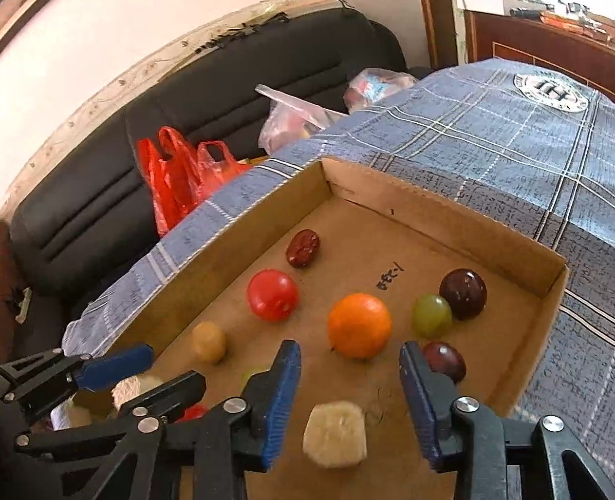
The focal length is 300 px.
Query: Which one's nearer, the shallow cardboard box at pixel x=551, y=271 or the red date at pixel x=304, y=247? Answer in a sentence.
Result: The shallow cardboard box at pixel x=551, y=271 and the red date at pixel x=304, y=247 differ in depth, and the closer of them is the shallow cardboard box.
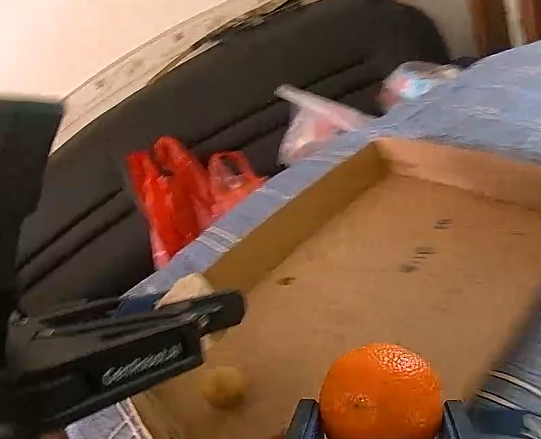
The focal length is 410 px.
Query: Which one's nearer, the point at x=303, y=127 or the point at x=516, y=265? Answer in a sentence.
Result: The point at x=303, y=127 and the point at x=516, y=265 differ in depth, and the closer of them is the point at x=516, y=265.
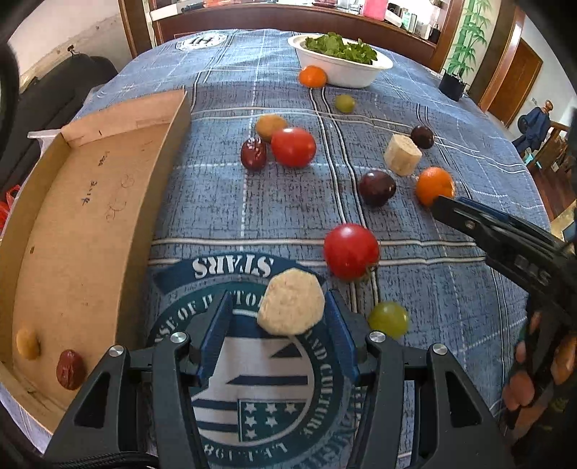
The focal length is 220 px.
Query: Which one's nearer, the point at x=107, y=177 or the point at x=233, y=87? Answer in a sentence.
Result: The point at x=107, y=177 and the point at x=233, y=87 differ in depth, and the closer of them is the point at x=107, y=177.
